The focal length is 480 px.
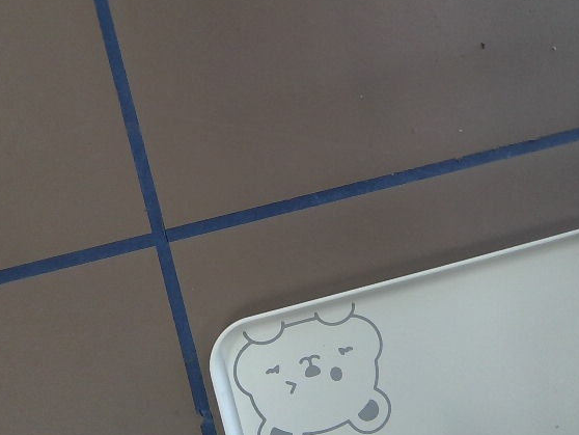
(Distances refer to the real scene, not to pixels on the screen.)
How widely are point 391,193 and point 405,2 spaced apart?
14.9 centimetres

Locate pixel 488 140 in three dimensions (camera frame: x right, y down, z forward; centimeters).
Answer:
(15.5, -6.0, 38.4)

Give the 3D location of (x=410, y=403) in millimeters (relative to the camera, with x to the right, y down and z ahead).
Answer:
(92, 141, 366)

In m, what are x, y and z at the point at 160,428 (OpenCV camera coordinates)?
(-0.094, 0.154, 0.347)

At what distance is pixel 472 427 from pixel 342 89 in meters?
0.28

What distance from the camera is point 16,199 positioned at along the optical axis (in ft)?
1.12

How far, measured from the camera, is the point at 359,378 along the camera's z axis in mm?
362

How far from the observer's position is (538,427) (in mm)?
376

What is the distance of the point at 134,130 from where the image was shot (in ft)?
1.16

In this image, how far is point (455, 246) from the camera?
377 mm

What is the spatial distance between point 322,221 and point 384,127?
8.7cm

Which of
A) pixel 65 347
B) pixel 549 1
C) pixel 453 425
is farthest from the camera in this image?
pixel 549 1

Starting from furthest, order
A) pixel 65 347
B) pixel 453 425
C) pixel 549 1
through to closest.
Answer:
pixel 549 1 → pixel 453 425 → pixel 65 347

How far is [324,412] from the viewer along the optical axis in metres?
0.36

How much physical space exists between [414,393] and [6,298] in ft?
1.01

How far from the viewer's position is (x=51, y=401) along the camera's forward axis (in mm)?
340

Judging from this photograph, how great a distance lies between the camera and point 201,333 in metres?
0.35

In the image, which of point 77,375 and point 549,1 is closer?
point 77,375

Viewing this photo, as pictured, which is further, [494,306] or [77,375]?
[494,306]

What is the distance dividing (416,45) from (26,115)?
29.7 cm

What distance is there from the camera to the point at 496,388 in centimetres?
37.4

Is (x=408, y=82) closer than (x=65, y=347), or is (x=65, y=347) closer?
(x=65, y=347)

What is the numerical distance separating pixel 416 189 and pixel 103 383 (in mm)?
275
